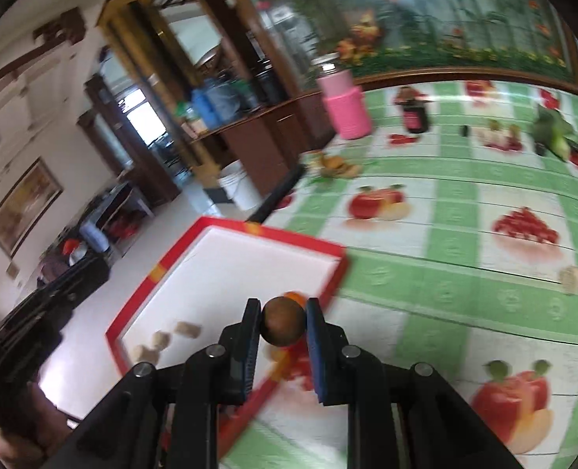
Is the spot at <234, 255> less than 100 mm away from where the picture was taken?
no

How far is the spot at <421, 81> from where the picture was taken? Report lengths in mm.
856 mm

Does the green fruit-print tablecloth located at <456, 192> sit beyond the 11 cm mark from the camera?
yes

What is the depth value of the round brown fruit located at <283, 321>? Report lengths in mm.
104 mm

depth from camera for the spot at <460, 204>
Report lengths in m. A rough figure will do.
0.23 m

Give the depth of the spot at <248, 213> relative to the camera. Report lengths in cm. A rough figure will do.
201 cm

